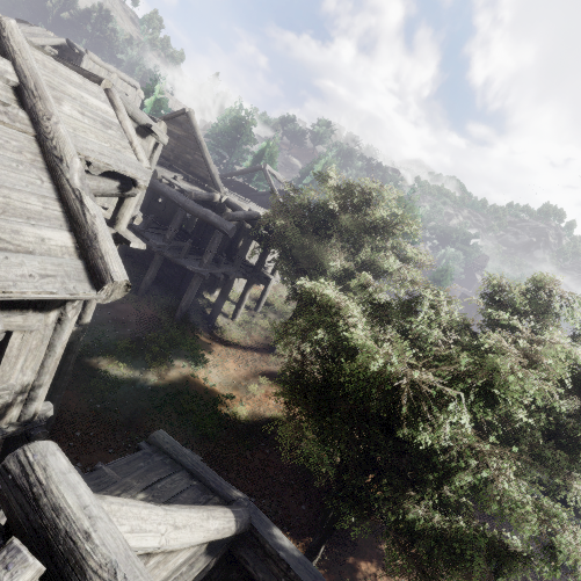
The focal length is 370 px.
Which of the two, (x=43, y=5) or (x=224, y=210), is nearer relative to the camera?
(x=224, y=210)

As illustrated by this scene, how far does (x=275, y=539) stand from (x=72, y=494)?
5294mm

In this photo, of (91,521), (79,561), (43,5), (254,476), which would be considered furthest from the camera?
(43,5)

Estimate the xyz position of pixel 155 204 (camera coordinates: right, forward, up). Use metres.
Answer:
(-7.45, 20.16, 4.78)

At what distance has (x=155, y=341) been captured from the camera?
1479 cm

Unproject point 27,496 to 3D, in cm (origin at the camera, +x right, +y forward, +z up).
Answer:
(-166, 234, -130)

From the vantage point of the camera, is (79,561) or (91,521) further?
(91,521)

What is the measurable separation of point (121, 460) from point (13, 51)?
782 cm

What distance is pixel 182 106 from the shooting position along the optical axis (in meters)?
49.0

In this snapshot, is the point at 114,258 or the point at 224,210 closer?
the point at 114,258

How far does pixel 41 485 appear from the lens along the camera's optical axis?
239cm

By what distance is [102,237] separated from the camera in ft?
18.7

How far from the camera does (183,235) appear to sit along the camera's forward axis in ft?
63.8

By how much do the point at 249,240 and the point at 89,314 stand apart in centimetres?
986

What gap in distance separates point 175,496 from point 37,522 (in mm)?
5041

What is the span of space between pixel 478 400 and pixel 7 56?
10590 millimetres

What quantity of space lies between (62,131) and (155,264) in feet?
37.0

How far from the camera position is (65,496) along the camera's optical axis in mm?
2363

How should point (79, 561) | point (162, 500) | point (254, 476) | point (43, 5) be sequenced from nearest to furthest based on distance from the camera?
point (79, 561)
point (162, 500)
point (254, 476)
point (43, 5)

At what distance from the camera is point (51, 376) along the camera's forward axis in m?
6.26

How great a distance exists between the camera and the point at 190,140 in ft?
64.7

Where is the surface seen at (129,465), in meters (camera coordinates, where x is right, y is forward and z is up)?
(-3.02, 6.97, -3.26)

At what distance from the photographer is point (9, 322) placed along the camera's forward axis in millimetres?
5143
